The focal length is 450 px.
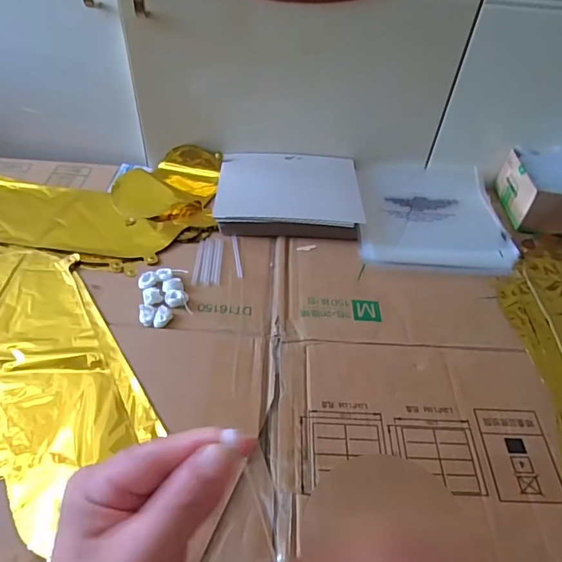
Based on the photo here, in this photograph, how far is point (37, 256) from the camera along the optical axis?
1.908ft

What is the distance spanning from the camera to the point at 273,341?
20.25 inches

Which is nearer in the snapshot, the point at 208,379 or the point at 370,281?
the point at 208,379

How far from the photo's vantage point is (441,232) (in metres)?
0.663

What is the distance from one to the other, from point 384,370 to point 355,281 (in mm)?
136

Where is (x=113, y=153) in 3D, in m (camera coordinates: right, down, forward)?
(-0.380, -0.289, 1.027)

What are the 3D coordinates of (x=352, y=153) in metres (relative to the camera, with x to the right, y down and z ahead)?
(0.127, -0.227, 0.802)

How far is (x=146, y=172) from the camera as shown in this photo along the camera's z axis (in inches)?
28.48

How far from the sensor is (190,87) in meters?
0.725

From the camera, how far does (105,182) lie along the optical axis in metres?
0.703

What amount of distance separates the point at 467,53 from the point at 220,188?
0.397 m

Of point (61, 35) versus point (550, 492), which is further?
point (61, 35)

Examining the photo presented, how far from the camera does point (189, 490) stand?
19.2cm

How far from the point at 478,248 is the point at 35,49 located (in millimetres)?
898

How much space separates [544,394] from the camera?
19.35 inches

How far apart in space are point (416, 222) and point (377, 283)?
0.475 ft

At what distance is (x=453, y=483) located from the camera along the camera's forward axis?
421 millimetres

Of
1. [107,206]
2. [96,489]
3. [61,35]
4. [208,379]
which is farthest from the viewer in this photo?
[61,35]

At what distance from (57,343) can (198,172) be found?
14.86 inches

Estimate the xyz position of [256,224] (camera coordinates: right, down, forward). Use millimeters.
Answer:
(-35, -81, 649)

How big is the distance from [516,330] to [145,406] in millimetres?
434

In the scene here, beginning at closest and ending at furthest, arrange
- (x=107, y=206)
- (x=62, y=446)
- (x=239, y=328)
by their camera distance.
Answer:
1. (x=62, y=446)
2. (x=239, y=328)
3. (x=107, y=206)

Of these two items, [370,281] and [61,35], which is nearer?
[370,281]
